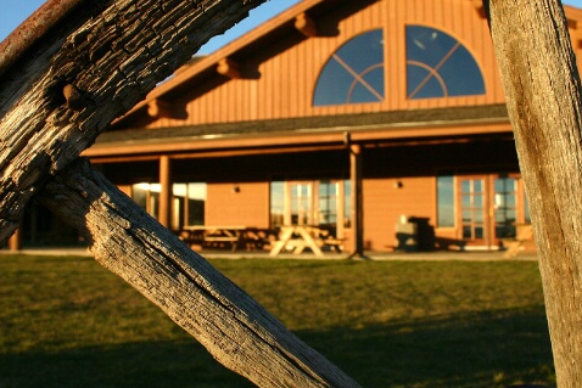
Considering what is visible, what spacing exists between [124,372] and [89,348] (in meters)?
1.00

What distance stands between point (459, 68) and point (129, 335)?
1202cm

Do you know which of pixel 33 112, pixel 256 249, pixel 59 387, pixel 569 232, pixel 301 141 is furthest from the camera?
pixel 256 249

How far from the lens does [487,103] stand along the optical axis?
15219mm

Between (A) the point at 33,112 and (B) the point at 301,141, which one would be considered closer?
(A) the point at 33,112

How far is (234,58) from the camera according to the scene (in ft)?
58.0

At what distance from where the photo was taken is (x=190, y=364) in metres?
5.02

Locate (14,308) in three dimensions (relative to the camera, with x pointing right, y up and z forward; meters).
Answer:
(-3.34, -1.38, 7.75)

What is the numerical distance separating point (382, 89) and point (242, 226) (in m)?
5.20

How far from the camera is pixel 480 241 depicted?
17.1m

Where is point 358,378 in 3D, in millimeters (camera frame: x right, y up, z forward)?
(465, -1274, 4480)

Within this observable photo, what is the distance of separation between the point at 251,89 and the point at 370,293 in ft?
33.4

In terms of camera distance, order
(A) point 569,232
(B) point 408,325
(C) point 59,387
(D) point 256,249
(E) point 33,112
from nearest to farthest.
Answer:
(E) point 33,112 → (A) point 569,232 → (C) point 59,387 → (B) point 408,325 → (D) point 256,249

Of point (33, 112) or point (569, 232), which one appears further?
point (569, 232)

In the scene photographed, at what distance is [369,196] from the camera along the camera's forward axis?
18032 mm

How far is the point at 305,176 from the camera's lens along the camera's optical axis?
18675 mm

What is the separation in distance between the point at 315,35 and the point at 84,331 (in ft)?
40.8

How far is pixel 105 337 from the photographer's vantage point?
611 cm

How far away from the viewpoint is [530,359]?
199 inches

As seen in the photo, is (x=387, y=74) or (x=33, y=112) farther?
(x=387, y=74)

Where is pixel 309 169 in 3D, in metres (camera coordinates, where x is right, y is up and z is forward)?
(0.54, 0.71, 18.58)

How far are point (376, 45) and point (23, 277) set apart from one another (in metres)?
10.2

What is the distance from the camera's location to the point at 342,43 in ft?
55.6
